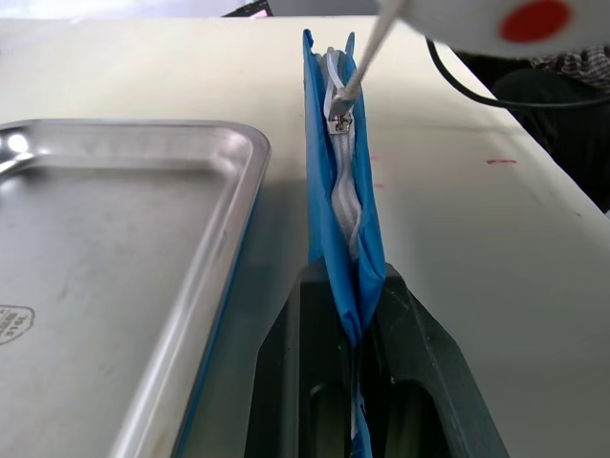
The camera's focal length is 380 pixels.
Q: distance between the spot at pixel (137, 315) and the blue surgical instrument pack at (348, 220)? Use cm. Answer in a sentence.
Measured point to point, the spot at pixel (137, 315) and the blue surgical instrument pack at (348, 220) are 12.3 centimetres apart.
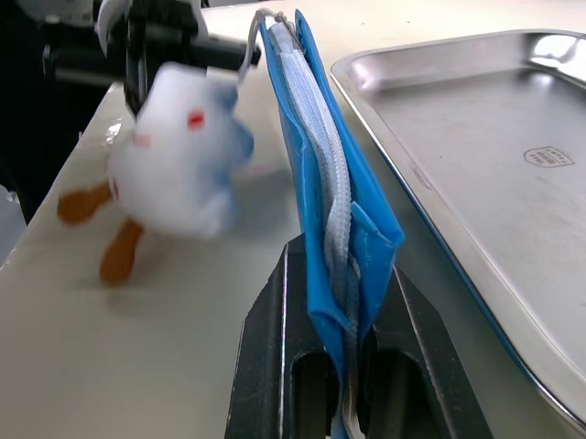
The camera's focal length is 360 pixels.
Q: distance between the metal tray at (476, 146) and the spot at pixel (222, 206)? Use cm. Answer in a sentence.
Measured point to point, the metal tray at (476, 146) and the spot at pixel (222, 206) are 16.3 centimetres apart.
